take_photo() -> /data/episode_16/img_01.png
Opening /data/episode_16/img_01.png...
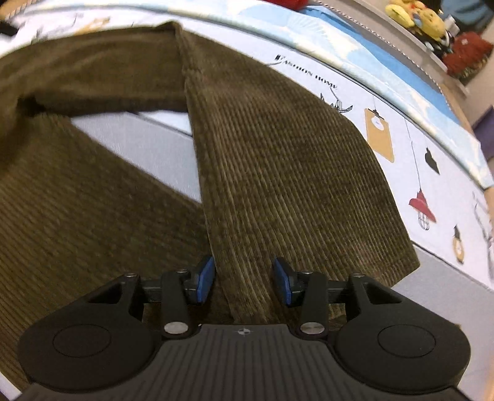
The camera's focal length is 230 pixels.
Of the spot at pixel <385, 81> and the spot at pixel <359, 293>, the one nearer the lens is the spot at pixel <359, 293>.
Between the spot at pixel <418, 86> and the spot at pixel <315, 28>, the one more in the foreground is the spot at pixel <315, 28>.
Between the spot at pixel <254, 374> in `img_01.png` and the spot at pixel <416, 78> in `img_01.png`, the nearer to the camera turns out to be the spot at pixel <254, 374> in `img_01.png`.
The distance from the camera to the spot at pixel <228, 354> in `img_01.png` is 5 cm.
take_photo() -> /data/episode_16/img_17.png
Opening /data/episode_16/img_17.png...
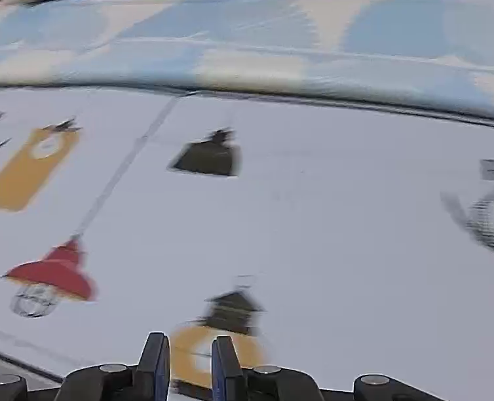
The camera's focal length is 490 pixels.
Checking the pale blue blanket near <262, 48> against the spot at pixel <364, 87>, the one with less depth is the spot at pixel <364, 87>.
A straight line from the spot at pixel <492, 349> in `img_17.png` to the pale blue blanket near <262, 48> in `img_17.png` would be 46 cm long.
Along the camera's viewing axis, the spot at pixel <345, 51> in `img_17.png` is 60 cm out.
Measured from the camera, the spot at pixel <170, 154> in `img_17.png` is 49 cm away.
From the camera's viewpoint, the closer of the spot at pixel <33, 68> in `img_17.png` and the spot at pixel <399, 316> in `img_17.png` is the spot at pixel <399, 316> in `img_17.png`.
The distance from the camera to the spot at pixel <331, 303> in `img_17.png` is 35 cm.
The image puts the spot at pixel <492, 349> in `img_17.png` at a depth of 31 cm.
